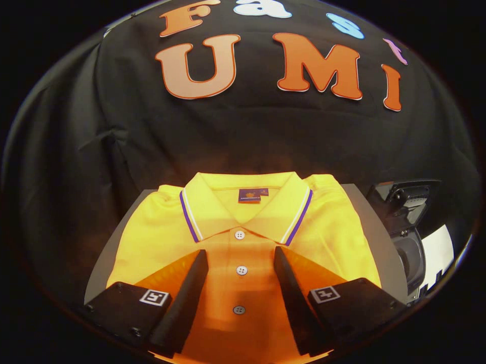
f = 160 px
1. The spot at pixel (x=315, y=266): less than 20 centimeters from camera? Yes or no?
yes
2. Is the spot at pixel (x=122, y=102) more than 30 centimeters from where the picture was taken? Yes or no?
yes
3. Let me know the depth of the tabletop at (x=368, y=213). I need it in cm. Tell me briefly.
The tabletop at (x=368, y=213) appears at a camera distance of 19.8 centimeters.
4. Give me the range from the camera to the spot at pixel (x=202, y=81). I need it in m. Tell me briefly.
The spot at pixel (x=202, y=81) is at a depth of 0.474 meters.
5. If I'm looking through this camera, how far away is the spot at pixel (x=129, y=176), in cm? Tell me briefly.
From the lens, the spot at pixel (x=129, y=176) is about 71.3 centimeters away.
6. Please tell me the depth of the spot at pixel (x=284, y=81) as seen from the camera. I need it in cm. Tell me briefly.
From where the picture was taken, the spot at pixel (x=284, y=81) is about 45.8 centimeters away.
